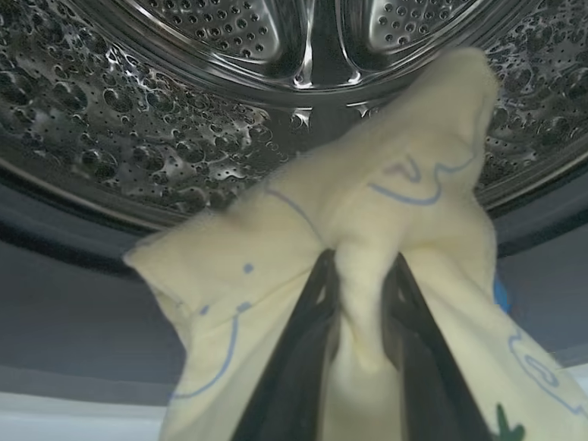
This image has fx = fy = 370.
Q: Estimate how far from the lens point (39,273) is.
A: 14.9cm
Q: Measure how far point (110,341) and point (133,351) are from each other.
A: 1.0cm
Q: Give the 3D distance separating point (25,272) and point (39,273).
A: 0.4cm
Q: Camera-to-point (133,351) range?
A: 16.4cm
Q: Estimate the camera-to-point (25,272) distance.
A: 14.6cm
